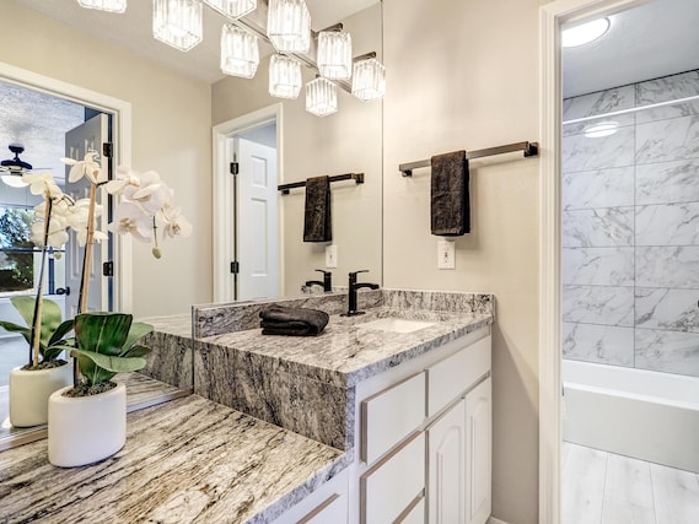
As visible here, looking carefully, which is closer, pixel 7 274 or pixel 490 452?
pixel 7 274

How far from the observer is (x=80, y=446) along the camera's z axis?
68 centimetres

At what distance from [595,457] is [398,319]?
1.63m

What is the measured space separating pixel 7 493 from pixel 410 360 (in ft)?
2.66

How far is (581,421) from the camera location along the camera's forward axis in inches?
89.3

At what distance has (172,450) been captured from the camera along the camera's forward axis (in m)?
0.73

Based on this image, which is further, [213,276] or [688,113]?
[688,113]

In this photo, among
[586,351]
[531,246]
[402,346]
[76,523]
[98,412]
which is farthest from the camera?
[586,351]

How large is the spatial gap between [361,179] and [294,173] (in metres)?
0.46

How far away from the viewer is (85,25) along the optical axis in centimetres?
89

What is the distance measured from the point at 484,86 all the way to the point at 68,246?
1.59 meters

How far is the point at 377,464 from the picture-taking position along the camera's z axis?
0.86 metres

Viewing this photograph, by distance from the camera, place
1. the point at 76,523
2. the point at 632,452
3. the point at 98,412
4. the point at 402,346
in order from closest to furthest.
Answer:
the point at 76,523
the point at 98,412
the point at 402,346
the point at 632,452

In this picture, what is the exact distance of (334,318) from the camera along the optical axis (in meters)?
1.56

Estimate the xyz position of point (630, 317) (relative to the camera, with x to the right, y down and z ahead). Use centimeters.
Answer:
(215, 42, 270)

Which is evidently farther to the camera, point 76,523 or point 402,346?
point 402,346

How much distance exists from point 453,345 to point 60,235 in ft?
3.69

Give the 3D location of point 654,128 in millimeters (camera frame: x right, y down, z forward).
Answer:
(2238, -982, 2590)

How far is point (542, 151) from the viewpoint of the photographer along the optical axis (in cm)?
143

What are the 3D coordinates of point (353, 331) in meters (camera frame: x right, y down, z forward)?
(0.02, 0.24, 1.24)

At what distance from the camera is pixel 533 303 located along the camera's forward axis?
1.46 meters

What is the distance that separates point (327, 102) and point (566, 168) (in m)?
2.32

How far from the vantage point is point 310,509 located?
663 millimetres
